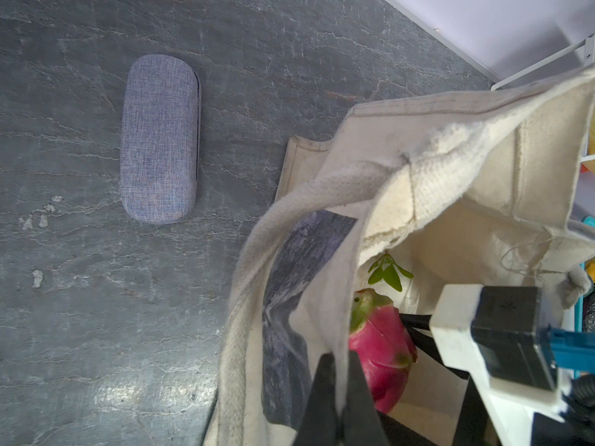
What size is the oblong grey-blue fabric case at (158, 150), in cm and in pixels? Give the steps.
Physical size ~ 15.8 cm
Opposite edges: (155, 224), (164, 55)
Size in the image = sqrt((164 - 155)**2 + (224 - 55)**2) = 169 px
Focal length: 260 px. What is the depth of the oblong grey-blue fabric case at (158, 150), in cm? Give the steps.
Depth = focal length * physical size / size in the image = 260 * 15.8 / 169 = 24.3 cm
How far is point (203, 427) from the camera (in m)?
0.277
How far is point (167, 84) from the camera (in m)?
0.251
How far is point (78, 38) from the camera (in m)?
0.249
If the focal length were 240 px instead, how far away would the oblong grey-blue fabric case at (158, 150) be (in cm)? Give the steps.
Depth = focal length * physical size / size in the image = 240 * 15.8 / 169 = 22.4 cm
